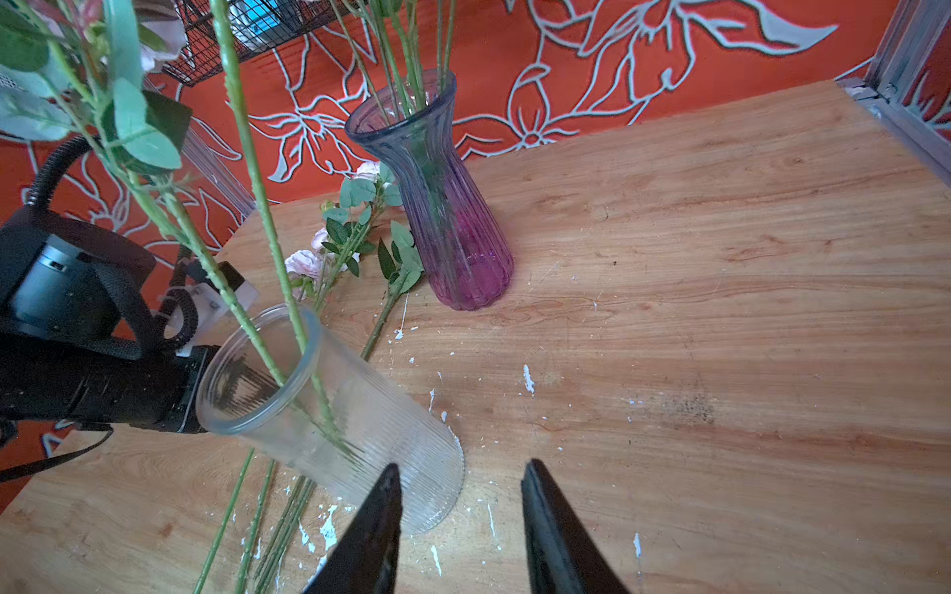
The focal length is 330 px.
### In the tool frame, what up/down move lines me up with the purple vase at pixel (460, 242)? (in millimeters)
down 28

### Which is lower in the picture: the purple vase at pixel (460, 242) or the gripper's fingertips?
the gripper's fingertips

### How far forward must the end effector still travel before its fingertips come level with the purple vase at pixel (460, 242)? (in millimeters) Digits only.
262

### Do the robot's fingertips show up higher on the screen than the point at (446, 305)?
no

